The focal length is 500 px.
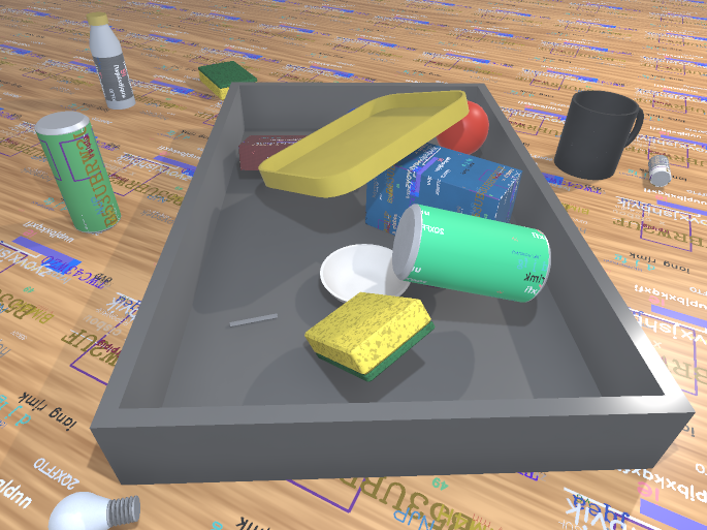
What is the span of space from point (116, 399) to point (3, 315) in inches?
9.73

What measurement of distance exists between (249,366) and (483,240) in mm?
232

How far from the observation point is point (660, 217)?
2.127 ft

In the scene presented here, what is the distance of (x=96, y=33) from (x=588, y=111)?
75.6 cm

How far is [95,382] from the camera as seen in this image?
44.2 centimetres

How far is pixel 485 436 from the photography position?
35.1cm

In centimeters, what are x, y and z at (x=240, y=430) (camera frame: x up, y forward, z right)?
(-10.8, 33.4, -7.4)

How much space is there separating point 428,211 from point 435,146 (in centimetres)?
20.0

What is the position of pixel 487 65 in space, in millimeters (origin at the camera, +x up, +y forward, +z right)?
(432, 1079, 292)

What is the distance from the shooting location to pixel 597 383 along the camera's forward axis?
44.3 centimetres

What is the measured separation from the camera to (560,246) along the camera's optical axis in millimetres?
507

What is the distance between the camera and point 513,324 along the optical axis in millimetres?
497

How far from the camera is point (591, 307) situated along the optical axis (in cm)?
44.8

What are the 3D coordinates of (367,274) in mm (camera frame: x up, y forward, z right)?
(-10, 545, 16)

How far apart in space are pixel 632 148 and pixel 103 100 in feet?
2.975

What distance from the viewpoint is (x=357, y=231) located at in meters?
0.609

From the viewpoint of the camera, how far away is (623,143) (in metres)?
0.690
